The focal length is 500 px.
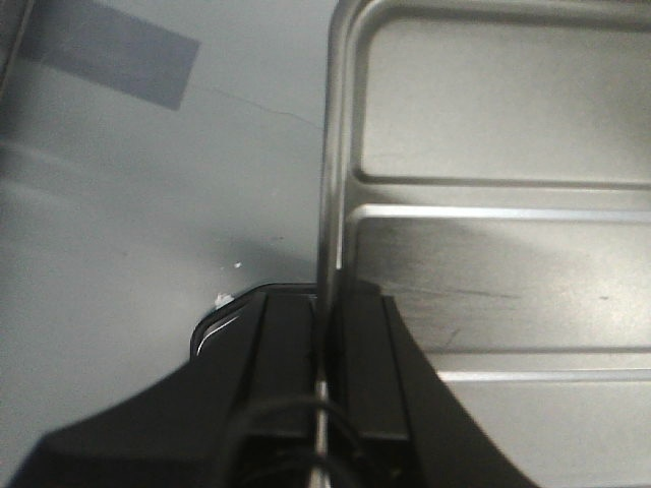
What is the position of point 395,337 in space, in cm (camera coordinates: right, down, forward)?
(1.5, 2.2, 9.5)

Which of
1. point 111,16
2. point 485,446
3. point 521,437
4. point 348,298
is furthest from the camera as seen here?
point 111,16

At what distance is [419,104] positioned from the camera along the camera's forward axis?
114 millimetres

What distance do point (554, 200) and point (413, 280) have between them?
0.04 meters

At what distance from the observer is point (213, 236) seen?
909 millimetres

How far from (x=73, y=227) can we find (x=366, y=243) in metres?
0.89

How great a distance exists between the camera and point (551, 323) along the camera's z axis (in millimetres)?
129

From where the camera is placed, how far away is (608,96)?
0.381ft

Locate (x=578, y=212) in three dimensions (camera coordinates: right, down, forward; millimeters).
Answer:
(63, -2, 120)

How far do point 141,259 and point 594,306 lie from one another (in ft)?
2.82

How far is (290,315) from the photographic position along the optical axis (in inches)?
4.02

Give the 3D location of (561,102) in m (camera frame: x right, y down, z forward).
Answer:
(0.057, -0.027, 0.116)

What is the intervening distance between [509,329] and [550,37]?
7.0 cm

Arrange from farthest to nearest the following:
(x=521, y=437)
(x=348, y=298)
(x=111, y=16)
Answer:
(x=111, y=16), (x=521, y=437), (x=348, y=298)

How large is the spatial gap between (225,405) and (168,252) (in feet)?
2.86

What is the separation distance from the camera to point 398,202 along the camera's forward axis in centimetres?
11.7

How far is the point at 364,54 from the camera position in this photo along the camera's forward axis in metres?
0.11

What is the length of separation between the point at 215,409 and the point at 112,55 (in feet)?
3.13

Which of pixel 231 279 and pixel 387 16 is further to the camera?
pixel 231 279

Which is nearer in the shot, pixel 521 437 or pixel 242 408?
pixel 242 408

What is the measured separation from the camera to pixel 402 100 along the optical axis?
0.11m

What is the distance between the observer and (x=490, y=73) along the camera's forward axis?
0.11 metres

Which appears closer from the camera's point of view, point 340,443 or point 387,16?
point 340,443
